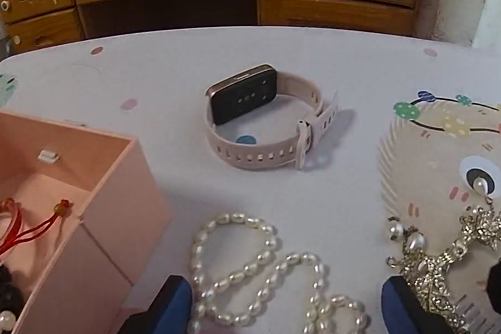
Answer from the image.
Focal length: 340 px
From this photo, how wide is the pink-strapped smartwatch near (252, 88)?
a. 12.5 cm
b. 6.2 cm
b
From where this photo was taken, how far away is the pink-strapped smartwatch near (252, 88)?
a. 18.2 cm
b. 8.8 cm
a
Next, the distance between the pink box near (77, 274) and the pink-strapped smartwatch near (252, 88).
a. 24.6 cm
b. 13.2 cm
b
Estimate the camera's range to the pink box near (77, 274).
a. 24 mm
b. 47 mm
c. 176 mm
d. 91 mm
d
